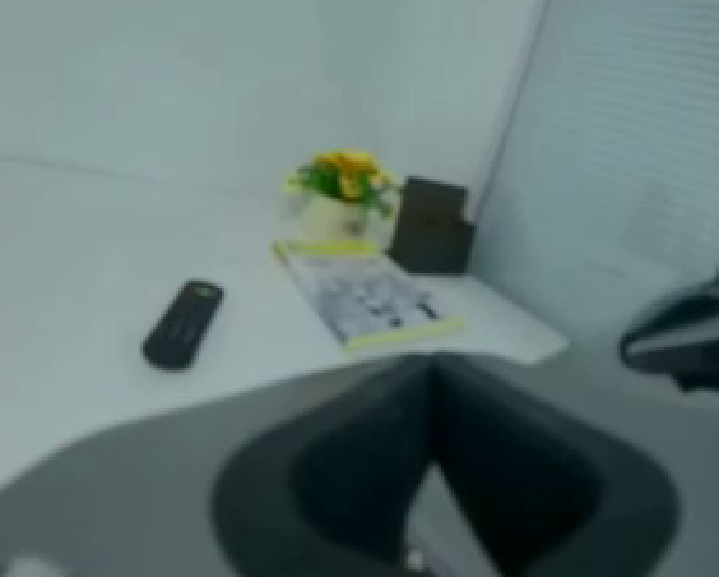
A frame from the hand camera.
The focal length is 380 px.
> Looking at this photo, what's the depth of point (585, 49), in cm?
About 52.3 centimeters.
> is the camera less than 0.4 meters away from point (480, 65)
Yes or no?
No.
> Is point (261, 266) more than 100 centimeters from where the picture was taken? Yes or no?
No.
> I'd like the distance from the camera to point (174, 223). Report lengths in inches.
About 23.0 inches.
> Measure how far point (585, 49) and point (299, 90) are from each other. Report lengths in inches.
About 23.0 inches.
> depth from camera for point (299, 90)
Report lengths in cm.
About 73.2 centimeters.
